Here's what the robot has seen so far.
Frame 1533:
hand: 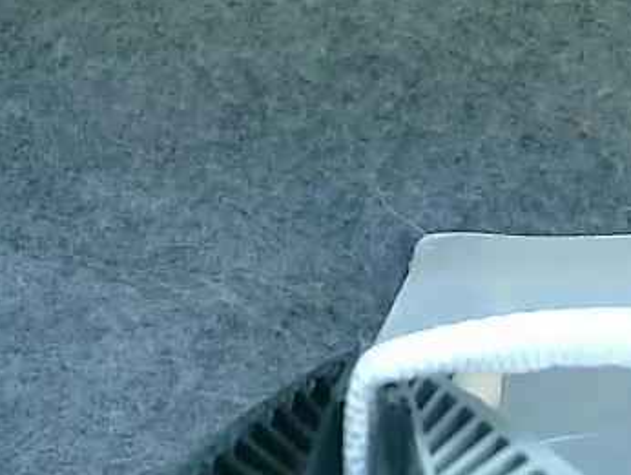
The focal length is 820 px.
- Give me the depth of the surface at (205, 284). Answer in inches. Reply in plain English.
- From the viewpoint of this photo, the surface at (205, 284) is 10.7 in away.
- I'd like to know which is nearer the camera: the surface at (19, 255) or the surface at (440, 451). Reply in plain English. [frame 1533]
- Between the surface at (19, 255) and the surface at (440, 451), the one that comes first in depth is the surface at (440, 451).
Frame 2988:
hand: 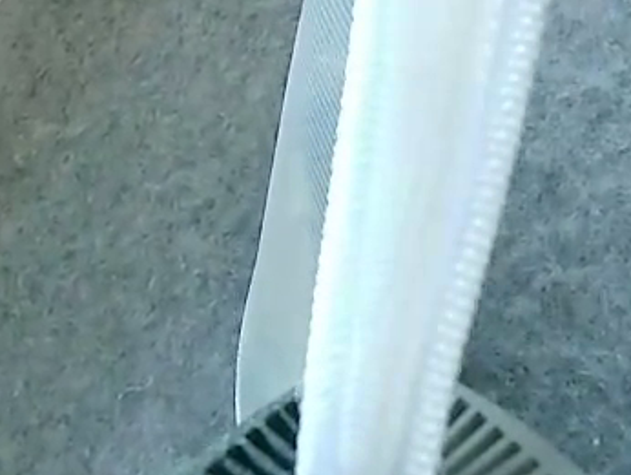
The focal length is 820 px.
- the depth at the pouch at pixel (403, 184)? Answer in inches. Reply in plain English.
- As far as I can tell, the pouch at pixel (403, 184) is 3.5 in from the camera.
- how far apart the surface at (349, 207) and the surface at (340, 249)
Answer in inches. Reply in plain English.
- Measured in 3D, the distance from the surface at (349, 207) to the surface at (340, 249) is 0.2 in.
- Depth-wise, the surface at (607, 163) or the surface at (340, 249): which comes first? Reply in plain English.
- In the comparison between the surface at (607, 163) and the surface at (340, 249), the closer to the camera is the surface at (340, 249).
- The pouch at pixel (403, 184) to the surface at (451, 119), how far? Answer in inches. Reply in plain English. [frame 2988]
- From the pouch at pixel (403, 184) to the surface at (451, 119) it is 0.3 in.
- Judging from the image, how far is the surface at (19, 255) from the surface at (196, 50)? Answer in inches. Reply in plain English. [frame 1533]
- The estimated distance from the surface at (196, 50) to the surface at (19, 255) is 3.5 in.
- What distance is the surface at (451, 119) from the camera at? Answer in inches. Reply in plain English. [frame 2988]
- The camera sees the surface at (451, 119) at a depth of 3.5 in.
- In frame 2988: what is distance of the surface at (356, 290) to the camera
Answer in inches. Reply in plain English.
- Looking through the camera, the surface at (356, 290) is about 3.6 in away.
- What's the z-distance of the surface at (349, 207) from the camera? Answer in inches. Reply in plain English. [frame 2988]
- The surface at (349, 207) appears at a camera distance of 3.6 in.
